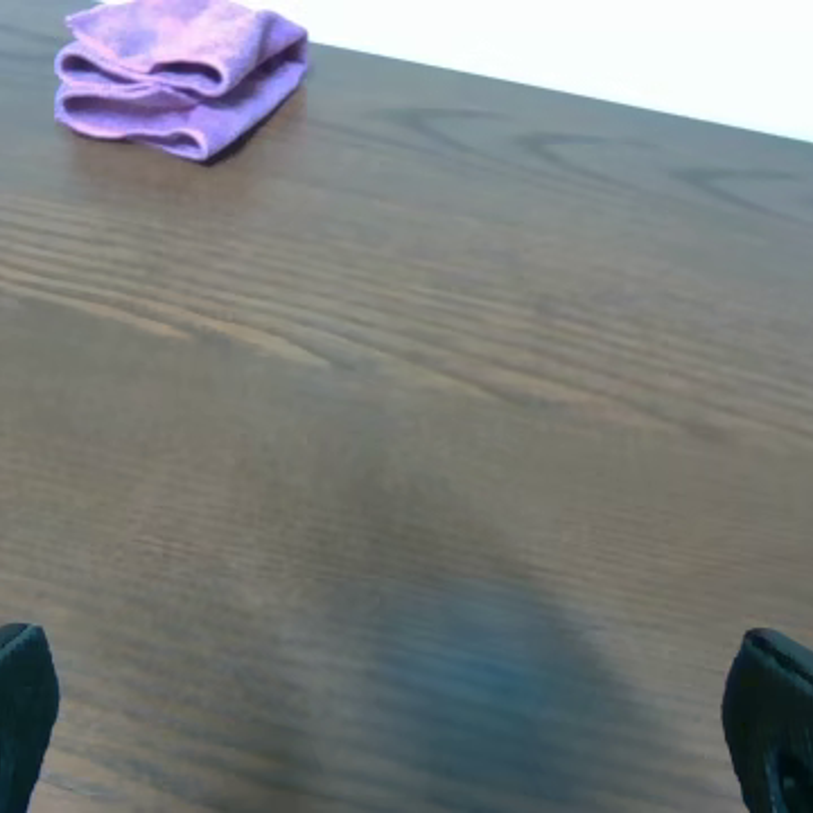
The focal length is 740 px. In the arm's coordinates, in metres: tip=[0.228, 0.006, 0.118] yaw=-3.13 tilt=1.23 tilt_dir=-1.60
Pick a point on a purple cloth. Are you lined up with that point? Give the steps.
Purple cloth: at (177, 68)
Spot straight below the gripper: below the picture
Offset right in the picture ≈ -0.108 m
Offset up in the picture ≈ 0.373 m
Picture right, in the arm's axes = (cos(yaw), sin(yaw)) = (cos(-3.13), sin(-3.13)) = (-1.000, -0.012)
Picture up, in the arm's axes = (-sin(yaw), cos(yaw)) = (0.012, -1.000)
Move = offset right × picture right + offset up × picture up = -0.108 × (-1.000, -0.012) + 0.373 × (0.012, -1.000) = (0.112, -0.372) m
New position = tip + move = (0.228, 0.006) + (0.112, -0.372) = (0.340, -0.366) m
Distance to move = √(0.112² + (-0.372)²) = 0.388 m
Lined up (within 0.02 m)? 0.388 ≥ 0.02, so no
